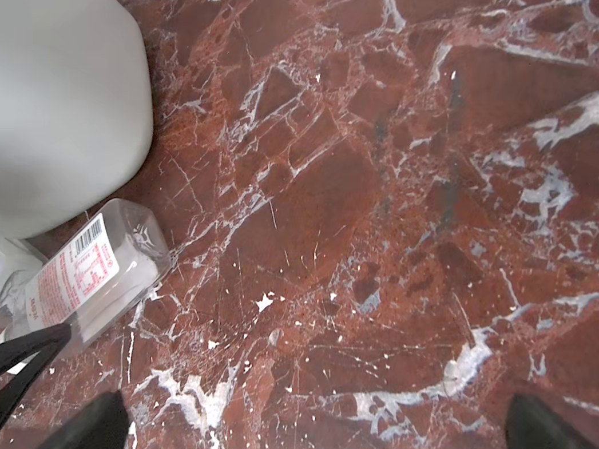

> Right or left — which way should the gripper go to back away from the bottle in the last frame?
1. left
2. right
2
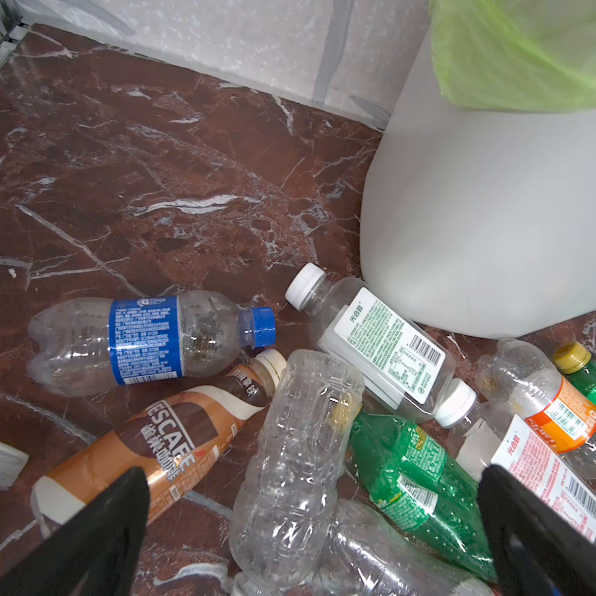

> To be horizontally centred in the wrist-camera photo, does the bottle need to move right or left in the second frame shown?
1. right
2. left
1
